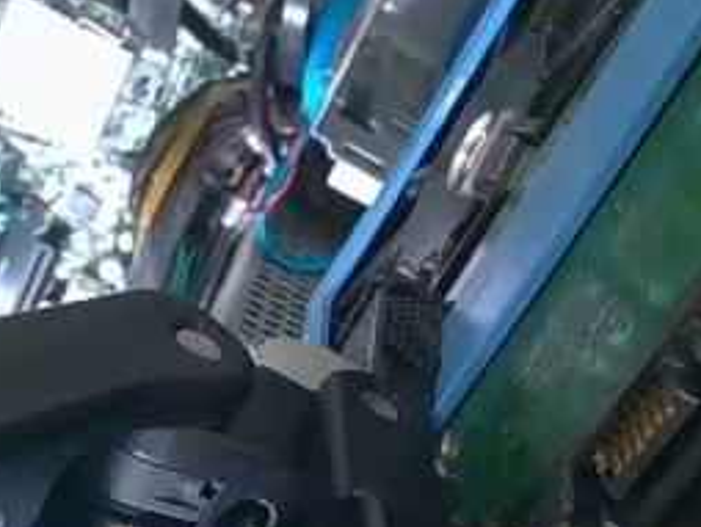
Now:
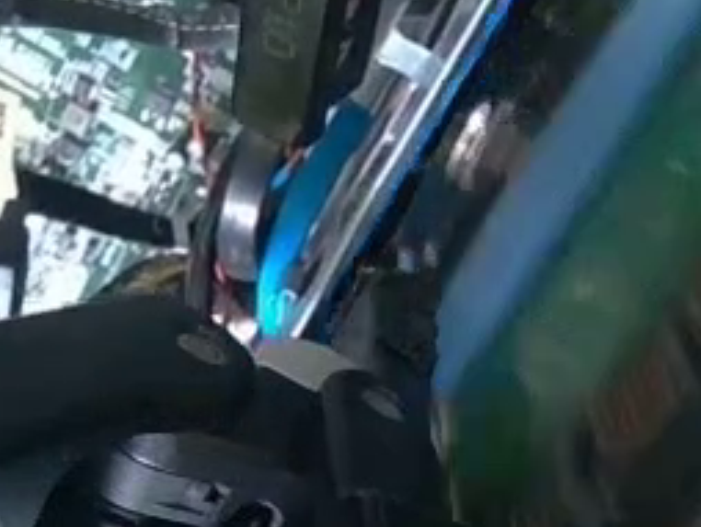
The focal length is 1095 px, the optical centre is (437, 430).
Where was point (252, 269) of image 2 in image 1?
[299, 71]
